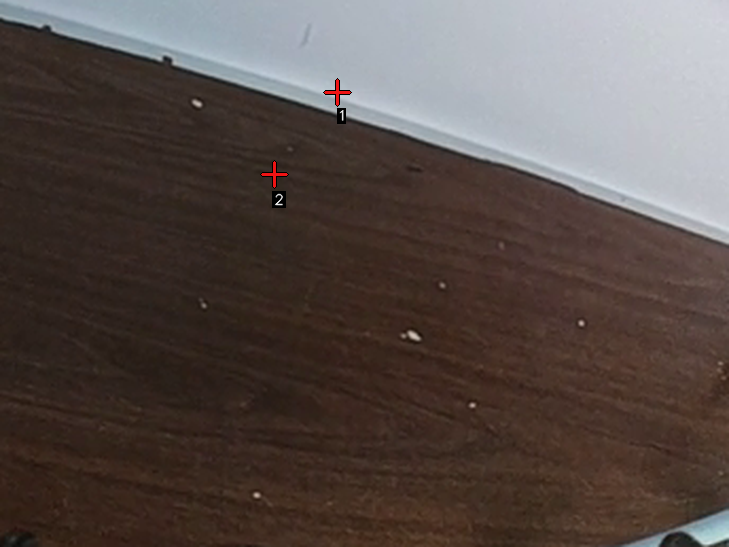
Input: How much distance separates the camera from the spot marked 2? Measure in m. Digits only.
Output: 0.465
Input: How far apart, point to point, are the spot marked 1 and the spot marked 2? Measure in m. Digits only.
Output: 0.115
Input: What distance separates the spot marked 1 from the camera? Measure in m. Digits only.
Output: 0.541
